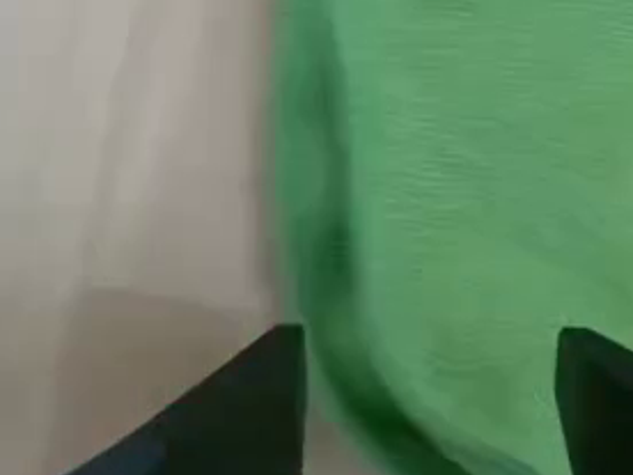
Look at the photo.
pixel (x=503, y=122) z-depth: 5.9 inches
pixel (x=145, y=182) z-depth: 5.4 inches
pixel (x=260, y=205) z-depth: 5.6 inches
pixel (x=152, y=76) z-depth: 5.5 inches
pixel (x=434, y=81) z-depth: 5.8 inches
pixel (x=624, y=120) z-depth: 6.2 inches
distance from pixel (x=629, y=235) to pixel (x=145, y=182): 4.0 inches
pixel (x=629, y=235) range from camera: 6.2 inches
